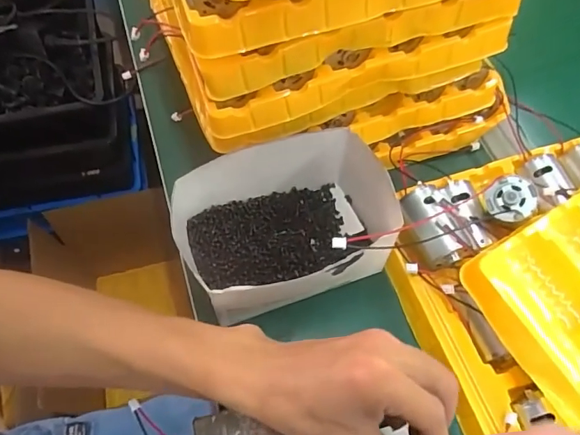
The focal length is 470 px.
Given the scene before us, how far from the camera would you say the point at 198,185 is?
1.142 feet

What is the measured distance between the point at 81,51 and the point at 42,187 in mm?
252

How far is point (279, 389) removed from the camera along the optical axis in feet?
0.837

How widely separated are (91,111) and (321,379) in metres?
0.624

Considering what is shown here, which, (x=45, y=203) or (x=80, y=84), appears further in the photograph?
(x=45, y=203)

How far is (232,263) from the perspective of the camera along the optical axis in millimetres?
355

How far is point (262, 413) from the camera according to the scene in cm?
25.6

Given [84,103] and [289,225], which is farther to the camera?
[84,103]

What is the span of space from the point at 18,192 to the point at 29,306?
63.2 cm

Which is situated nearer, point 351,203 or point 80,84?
point 351,203

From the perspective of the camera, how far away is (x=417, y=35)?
32.5 centimetres

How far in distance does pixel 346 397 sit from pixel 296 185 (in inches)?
8.06

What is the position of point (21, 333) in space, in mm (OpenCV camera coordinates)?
(-165, 71, 283)

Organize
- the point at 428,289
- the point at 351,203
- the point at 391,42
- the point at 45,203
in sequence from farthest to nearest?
the point at 45,203, the point at 351,203, the point at 428,289, the point at 391,42

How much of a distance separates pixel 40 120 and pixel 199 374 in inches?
23.79

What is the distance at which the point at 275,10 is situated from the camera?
0.266 metres

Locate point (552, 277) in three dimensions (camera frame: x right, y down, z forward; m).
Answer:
(0.182, 0.041, 0.328)

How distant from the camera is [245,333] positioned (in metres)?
0.289

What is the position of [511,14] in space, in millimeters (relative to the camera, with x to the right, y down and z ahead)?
(158, -145, 339)

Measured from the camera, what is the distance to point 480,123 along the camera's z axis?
432 mm

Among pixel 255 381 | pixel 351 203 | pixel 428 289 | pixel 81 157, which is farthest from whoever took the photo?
pixel 81 157

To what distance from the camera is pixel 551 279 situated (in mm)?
329

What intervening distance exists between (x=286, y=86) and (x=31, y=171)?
63.4 cm
